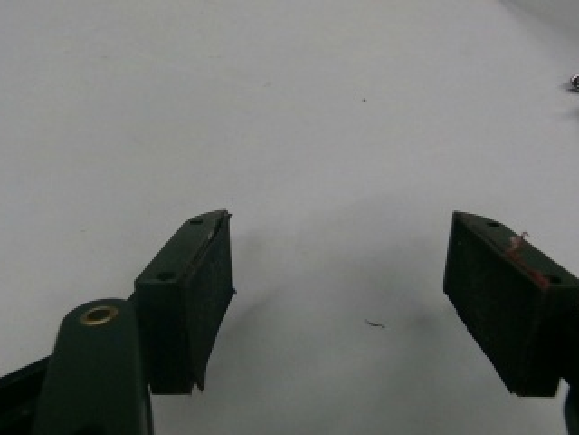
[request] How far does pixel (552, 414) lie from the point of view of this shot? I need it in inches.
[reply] 3.7 inches
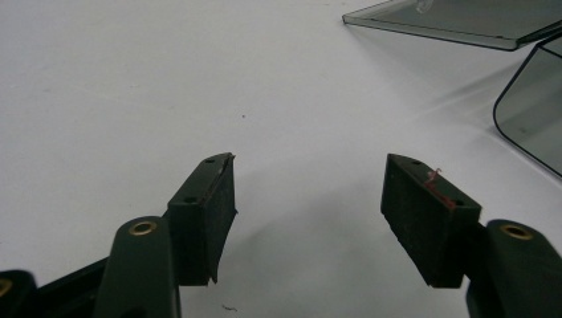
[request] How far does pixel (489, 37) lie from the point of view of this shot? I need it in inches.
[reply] 5.2 inches
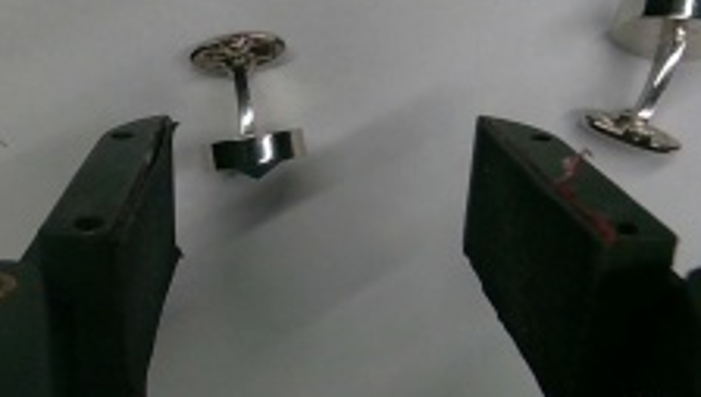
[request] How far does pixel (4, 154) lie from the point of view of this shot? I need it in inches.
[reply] 4.7 inches
